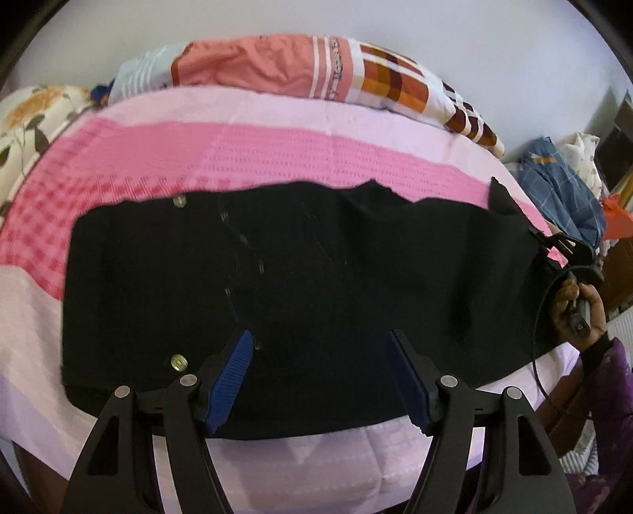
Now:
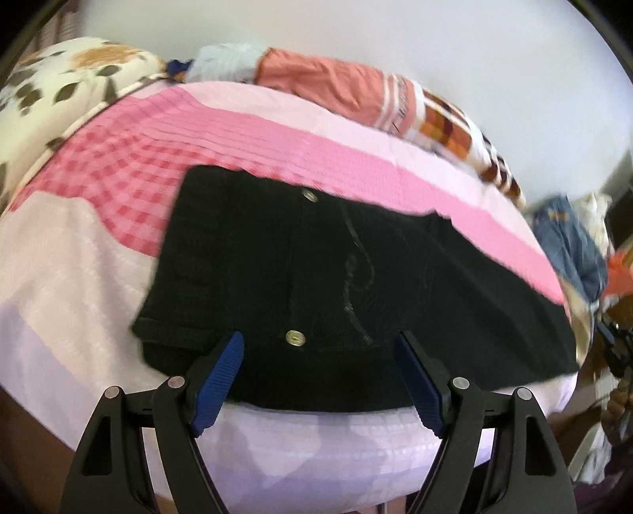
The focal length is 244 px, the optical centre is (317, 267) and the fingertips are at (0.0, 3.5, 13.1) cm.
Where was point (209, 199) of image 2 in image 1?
[91, 242]
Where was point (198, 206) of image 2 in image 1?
[83, 253]
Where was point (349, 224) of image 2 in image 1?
[227, 219]
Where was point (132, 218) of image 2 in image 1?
[60, 270]
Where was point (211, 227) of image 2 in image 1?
[94, 270]
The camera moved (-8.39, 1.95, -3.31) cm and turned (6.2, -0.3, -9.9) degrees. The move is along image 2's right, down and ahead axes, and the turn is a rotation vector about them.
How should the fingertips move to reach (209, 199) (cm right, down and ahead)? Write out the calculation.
Match in image 1: (91, 242)
Lens distortion: too large to triangulate
Depth ≈ 15.7 cm
Right of the camera ≈ -7.7 cm
Down from the camera ≈ -4.8 cm
Offset = (right, down, depth) - fingertips = (-7.7, -4.8, 15.7) - (0.0, 3.5, 13.1) = (-7.7, -8.3, 2.6) cm
Would closing now pinch that exact spot? no
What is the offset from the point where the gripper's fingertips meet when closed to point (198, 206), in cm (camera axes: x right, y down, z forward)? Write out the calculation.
Match in image 1: (83, 253)
Lens distortion: too large to triangulate
Depth ≈ 15.2 cm
Right of the camera ≈ -8.3 cm
Down from the camera ≈ -4.2 cm
Offset = (right, down, depth) - fingertips = (-8.3, -4.2, 15.2) - (0.0, 3.5, 13.1) = (-8.3, -7.7, 2.1) cm
Would closing now pinch that exact spot? no
